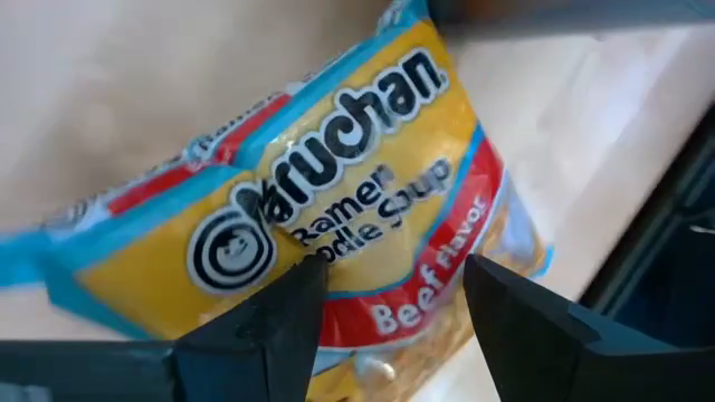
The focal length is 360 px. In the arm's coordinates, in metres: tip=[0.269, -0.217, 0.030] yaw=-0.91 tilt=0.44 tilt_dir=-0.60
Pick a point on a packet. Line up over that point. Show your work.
Packet: pixel (351, 173)
Going straight down, the gripper lands at: (394, 267)
Offset right in the image ≈ -0.016 m
Offset up in the image ≈ 0.030 m
Image right, in the arm's axes = (cos(yaw), sin(yaw)) = (cos(-0.91), sin(-0.91)) = (0.614, -0.790)
Image up, in the arm's axes = (-sin(yaw), cos(yaw)) = (0.790, 0.614)
Move = offset right × image right + offset up × image up = -0.016 × (0.614, -0.790) + 0.030 × (0.790, 0.614) = (0.014, 0.031) m
Target = tip + move = (0.269, -0.217) + (0.014, 0.031) = (0.283, -0.186) m
Length of the move = √(0.014² + 0.031²) = 0.034 m
Lined up before the move (within 0.02 m)? 0.034 ≥ 0.02, so no
